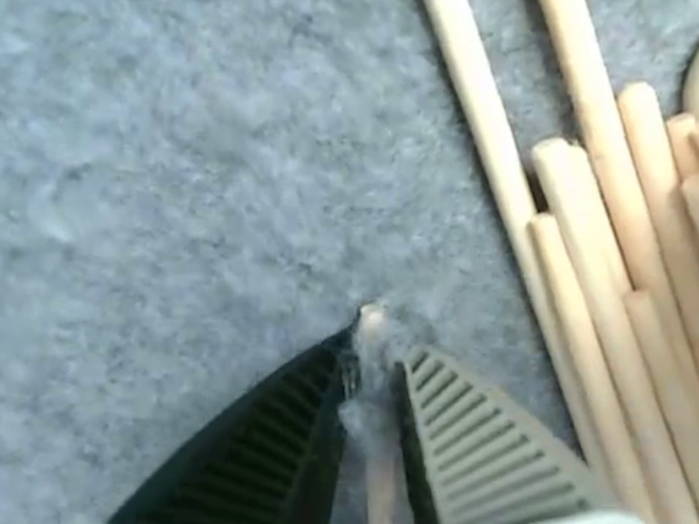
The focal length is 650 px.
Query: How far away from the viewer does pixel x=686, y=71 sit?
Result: 9.9 cm
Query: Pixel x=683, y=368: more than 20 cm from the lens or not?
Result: no
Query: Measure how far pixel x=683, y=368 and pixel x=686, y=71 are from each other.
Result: 5.1 cm
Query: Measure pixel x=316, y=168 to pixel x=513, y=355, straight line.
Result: 5.0 cm
